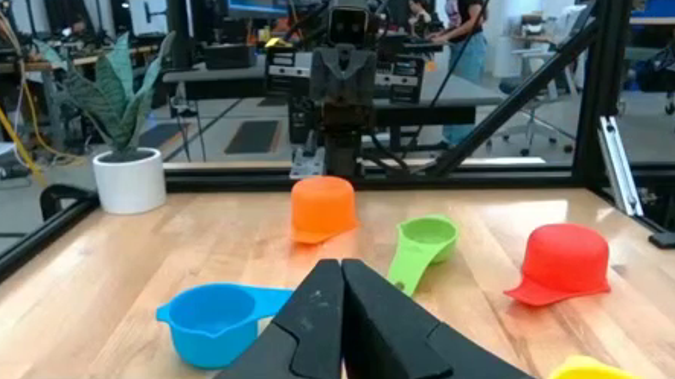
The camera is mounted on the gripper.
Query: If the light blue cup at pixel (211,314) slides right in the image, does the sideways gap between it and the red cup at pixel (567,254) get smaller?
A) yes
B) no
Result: A
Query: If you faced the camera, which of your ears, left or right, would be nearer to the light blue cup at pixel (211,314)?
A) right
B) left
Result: A
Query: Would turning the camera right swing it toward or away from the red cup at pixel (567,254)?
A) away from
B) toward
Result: B
